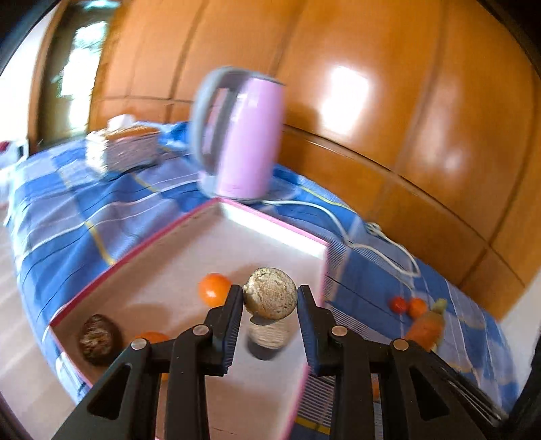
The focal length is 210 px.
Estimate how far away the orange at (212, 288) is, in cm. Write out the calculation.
True size ≈ 3.2 cm
Edge pixels: (206, 305), (219, 273)
Size in the image = √((219 - 206)² + (305 - 273)²) = 35 px
Depth = focal length × true size / size in the image = 210 × 3.2 / 35 = 19.2 cm
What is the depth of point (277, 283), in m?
0.113
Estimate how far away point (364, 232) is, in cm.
45.1
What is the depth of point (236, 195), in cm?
36.5
